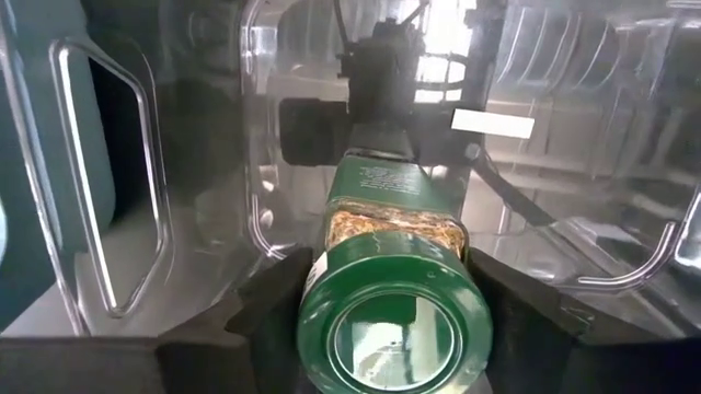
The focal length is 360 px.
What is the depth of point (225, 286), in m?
0.21
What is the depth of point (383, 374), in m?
0.09
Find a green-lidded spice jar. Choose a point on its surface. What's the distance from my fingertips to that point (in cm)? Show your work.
Where the fingertips would meet: at (386, 262), depth ≈ 11.0 cm
Green-lidded spice jar: at (395, 327), depth ≈ 8.4 cm
Ahead = object depth − fingertip depth = 8.4 − 11.0 = -2.6 cm
Right of the fingertips ≈ 0.0 cm
Down from the fingertips ≈ 1.1 cm
Straight-line distance = √(ahead² + right² + down²) = √((-2.6)² + 0.0² + 1.1²) = 2.8 cm
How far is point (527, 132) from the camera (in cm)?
17.3
